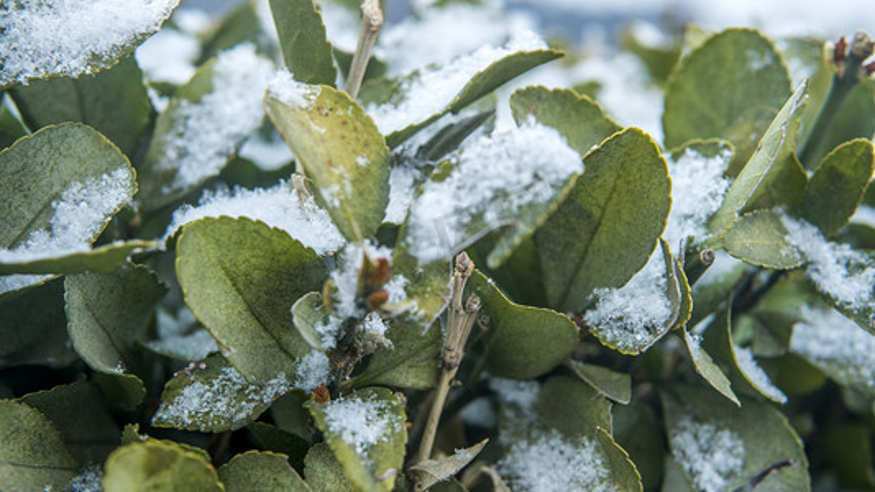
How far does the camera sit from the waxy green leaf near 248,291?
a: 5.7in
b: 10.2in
b
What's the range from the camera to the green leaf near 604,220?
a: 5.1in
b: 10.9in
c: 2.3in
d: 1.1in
b
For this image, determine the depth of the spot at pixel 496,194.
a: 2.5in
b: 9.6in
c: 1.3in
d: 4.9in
b
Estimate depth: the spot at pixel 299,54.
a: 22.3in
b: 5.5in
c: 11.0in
c
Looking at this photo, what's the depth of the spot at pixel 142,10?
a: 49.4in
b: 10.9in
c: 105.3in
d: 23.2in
b
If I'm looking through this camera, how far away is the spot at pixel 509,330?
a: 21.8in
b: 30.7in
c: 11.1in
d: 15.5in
c
